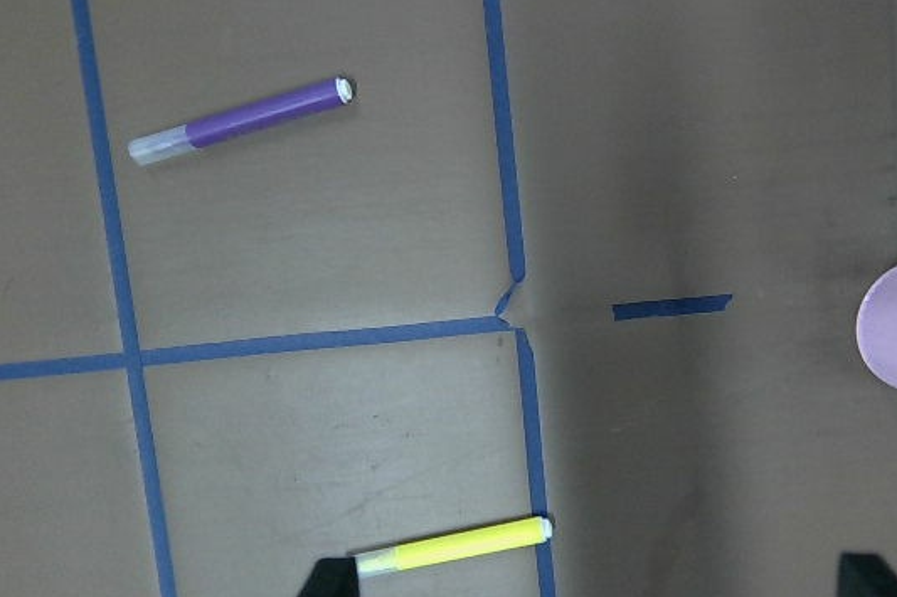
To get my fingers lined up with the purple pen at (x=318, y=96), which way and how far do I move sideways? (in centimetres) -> Left by 14.2 centimetres.
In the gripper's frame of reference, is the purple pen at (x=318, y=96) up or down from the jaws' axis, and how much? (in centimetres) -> Up by 13.5 centimetres.
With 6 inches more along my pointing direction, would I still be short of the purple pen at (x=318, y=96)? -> Yes.
